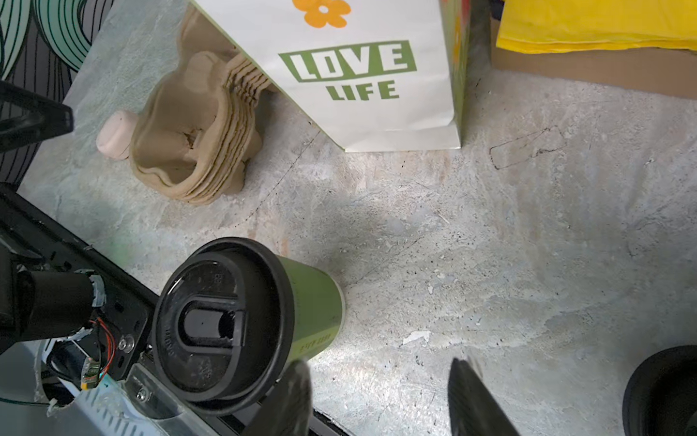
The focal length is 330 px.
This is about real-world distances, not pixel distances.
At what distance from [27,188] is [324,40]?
58.4 centimetres

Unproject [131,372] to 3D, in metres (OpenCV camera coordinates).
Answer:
(-0.217, 0.145, 0.364)

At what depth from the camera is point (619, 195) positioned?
21.4cm

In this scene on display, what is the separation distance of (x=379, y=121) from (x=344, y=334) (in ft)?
0.54

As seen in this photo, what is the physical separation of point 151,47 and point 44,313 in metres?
0.34

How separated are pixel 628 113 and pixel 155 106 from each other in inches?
15.86

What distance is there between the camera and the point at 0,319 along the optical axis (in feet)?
0.99

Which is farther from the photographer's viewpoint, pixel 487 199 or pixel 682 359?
pixel 487 199

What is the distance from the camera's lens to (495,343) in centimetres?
23.3

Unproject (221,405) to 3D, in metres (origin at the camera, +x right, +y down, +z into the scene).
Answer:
(-0.065, 0.091, 0.185)

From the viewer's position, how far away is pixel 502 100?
25.8 centimetres

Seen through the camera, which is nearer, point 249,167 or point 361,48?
point 361,48

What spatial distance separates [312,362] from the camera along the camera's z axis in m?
0.29

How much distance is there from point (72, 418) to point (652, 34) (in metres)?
0.60

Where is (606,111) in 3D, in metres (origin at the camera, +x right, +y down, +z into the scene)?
(0.194, -0.075, 0.225)

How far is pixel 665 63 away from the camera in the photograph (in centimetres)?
19.2

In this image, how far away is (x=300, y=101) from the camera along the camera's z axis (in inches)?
8.74

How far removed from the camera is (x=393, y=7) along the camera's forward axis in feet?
0.44

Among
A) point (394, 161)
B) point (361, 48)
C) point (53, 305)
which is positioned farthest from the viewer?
point (53, 305)

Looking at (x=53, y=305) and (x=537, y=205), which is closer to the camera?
(x=537, y=205)

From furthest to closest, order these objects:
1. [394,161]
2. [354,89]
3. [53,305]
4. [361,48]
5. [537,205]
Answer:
1. [53,305]
2. [394,161]
3. [537,205]
4. [354,89]
5. [361,48]

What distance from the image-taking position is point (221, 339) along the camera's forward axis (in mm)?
182

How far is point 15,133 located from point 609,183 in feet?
1.24
